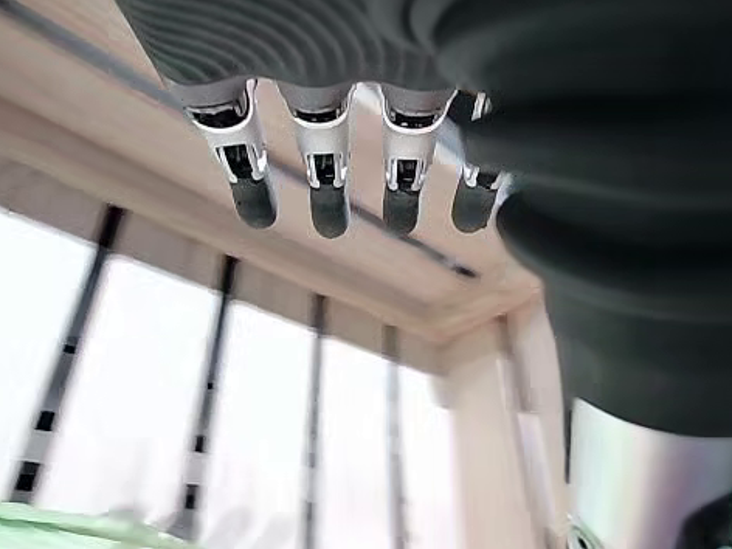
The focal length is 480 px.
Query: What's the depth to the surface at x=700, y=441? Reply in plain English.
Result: From the viewpoint of this photo, the surface at x=700, y=441 is 6.3 cm away.
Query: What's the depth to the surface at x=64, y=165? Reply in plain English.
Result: From the viewpoint of this photo, the surface at x=64, y=165 is 31.3 cm away.
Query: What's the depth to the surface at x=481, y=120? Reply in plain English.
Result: From the viewpoint of this photo, the surface at x=481, y=120 is 6.8 cm away.
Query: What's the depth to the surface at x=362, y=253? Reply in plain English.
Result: From the viewpoint of this photo, the surface at x=362, y=253 is 39.5 cm away.
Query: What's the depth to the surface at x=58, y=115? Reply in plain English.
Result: From the viewpoint of this photo, the surface at x=58, y=115 is 29.8 cm away.
